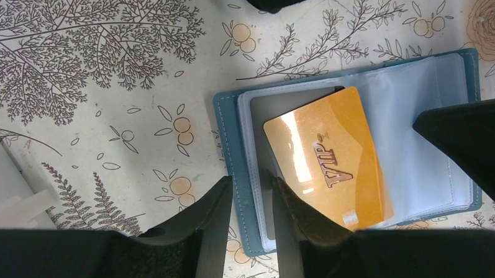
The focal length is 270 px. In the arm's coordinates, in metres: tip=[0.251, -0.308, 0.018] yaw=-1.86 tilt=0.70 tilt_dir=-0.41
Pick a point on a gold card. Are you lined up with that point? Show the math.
Gold card: pixel (320, 138)
Going straight down, the gripper lands at: (252, 182)
Gap right in the picture ≈ 0.037 m
Gap up in the picture ≈ 0.024 m
Picture right, in the arm's axes = (cos(yaw), sin(yaw)) = (cos(-1.86), sin(-1.86)) = (-0.285, -0.958)
Picture up, in the arm's axes = (-sin(yaw), cos(yaw)) = (0.958, -0.285)
Move = gap right * picture right + gap up * picture up = 0.037 * (-0.285, -0.958) + 0.024 * (0.958, -0.285) = (0.012, -0.042) m
Goal = tip + move = (0.251, -0.308) + (0.012, -0.042) = (0.263, -0.350) m
Length of the move = sqrt(0.012^2 + (-0.042)^2) = 0.044 m
Lined up (within 0.02 m)? 0.044 >= 0.02, so no
